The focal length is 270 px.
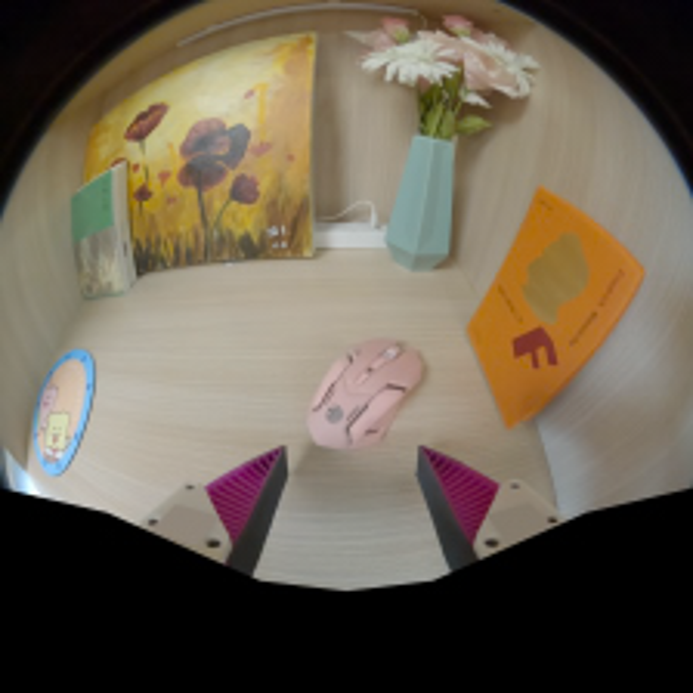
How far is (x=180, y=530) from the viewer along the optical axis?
6.2cm

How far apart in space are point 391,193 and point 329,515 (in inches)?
18.13

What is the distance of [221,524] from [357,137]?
0.480 meters

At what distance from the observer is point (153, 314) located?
1.016 feet

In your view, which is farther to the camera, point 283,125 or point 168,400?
point 283,125

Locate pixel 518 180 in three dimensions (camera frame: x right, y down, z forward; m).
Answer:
(0.195, -0.187, 0.216)

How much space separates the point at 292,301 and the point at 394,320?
0.411 ft

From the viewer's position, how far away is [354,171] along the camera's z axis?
0.380 meters

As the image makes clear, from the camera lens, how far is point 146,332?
285 millimetres

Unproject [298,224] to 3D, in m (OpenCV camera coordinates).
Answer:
(-0.068, -0.170, 0.349)

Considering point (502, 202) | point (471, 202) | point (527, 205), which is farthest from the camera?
point (471, 202)

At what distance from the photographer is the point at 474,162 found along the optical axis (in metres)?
0.292

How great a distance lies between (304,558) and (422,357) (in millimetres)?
219

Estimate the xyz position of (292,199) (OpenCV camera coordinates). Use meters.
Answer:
(-0.075, -0.200, 0.327)

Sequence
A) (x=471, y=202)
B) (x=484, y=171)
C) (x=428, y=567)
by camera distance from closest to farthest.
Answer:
(x=428, y=567) < (x=484, y=171) < (x=471, y=202)

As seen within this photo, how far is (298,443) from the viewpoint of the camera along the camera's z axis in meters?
0.208

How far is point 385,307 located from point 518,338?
16.4 cm

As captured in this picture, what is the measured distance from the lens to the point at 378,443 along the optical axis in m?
0.211

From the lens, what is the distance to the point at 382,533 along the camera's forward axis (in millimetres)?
160

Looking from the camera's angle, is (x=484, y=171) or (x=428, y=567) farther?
(x=484, y=171)

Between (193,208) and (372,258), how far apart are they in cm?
29.2

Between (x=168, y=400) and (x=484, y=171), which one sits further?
(x=484, y=171)

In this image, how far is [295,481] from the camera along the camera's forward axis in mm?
187
